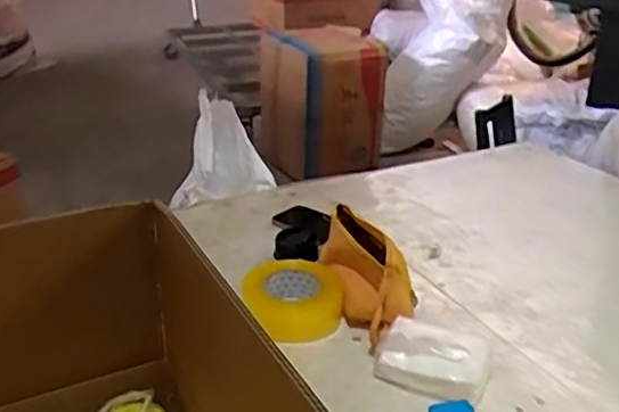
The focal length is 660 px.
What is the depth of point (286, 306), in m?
0.887
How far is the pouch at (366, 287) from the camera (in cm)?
91.5
